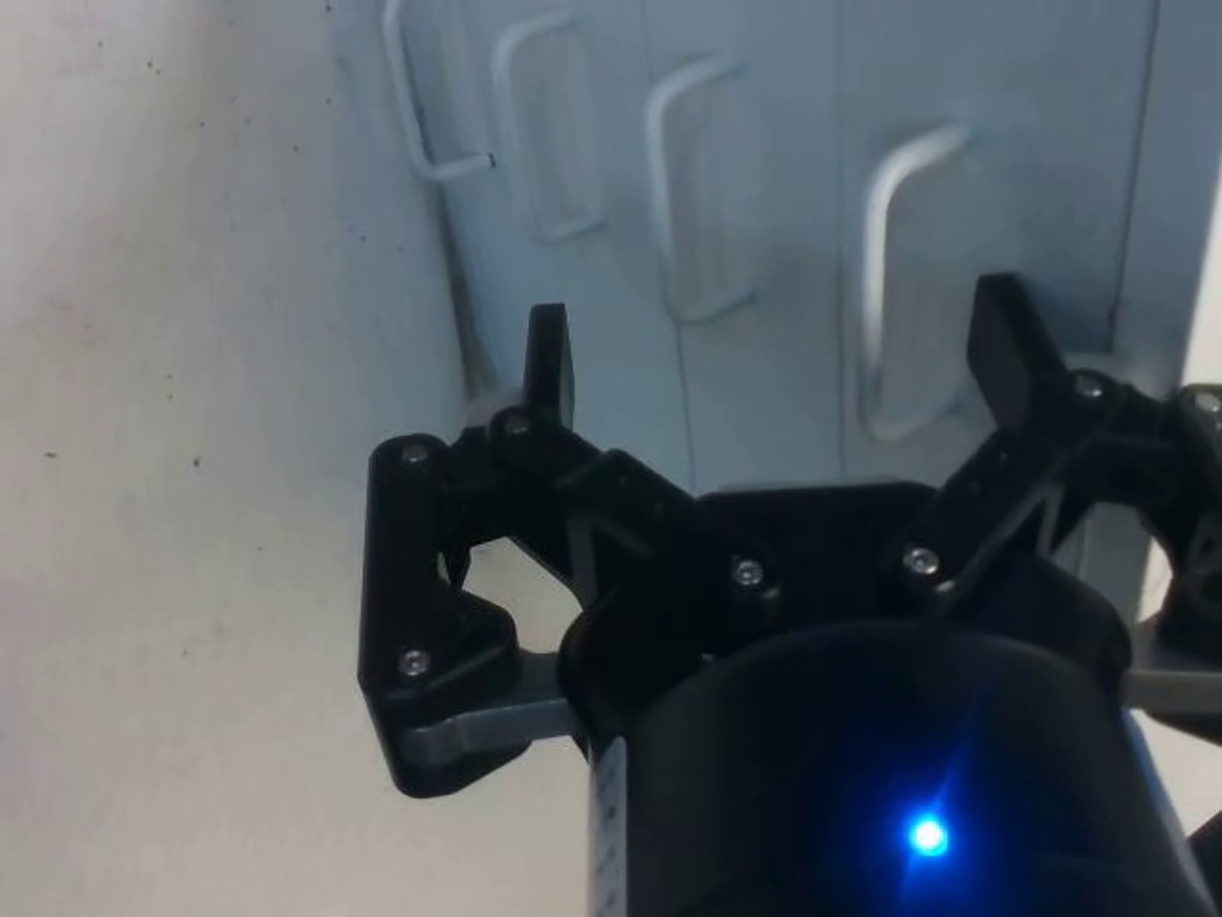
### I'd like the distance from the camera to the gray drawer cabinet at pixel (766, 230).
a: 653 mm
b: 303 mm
b

